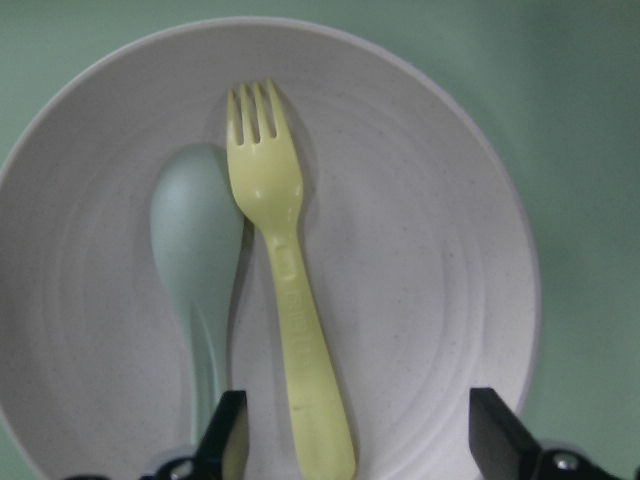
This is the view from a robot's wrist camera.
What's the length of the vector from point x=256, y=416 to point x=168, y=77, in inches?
My estimate is 5.3 inches.
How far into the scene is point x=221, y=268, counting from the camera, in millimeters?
172 millimeters from the camera.
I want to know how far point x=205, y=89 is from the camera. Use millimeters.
Looks like 171 millimeters.
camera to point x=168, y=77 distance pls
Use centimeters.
16.6 centimeters from the camera.
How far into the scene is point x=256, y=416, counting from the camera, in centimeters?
That's 19.1 centimeters.
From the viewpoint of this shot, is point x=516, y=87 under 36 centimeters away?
Yep.
